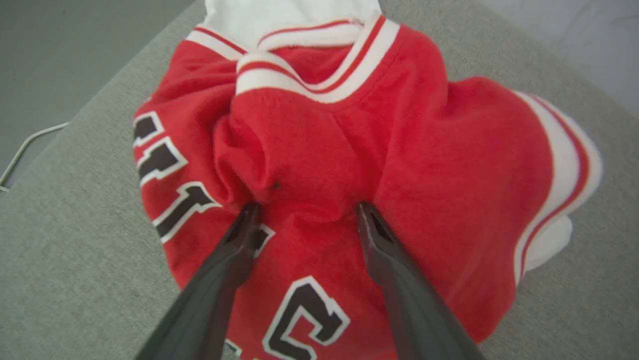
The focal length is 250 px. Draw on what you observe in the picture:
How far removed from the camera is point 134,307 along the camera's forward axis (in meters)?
0.144

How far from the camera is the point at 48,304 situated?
149mm

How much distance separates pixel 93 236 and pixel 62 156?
75 mm

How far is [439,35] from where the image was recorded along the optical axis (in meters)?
0.214

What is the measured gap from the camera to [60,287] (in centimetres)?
15.1

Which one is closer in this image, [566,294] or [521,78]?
[566,294]

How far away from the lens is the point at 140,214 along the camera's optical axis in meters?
0.160

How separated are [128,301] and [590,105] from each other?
1.206 feet

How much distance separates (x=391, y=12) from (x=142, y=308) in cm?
29.7

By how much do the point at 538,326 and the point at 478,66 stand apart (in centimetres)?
19.1

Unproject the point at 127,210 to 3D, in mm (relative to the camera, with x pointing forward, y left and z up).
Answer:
(162, 127, -24)

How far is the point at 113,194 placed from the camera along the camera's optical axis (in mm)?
166

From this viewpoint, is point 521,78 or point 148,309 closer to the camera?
point 148,309

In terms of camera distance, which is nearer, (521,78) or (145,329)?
(145,329)

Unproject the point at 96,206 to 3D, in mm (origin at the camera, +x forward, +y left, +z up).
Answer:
(165, 152, -22)

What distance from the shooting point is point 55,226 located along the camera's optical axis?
0.163 metres

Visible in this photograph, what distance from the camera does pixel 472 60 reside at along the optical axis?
20.3 cm

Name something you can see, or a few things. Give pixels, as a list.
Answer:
- white trimmed sleeve (559, 165)
- garment (350, 150)
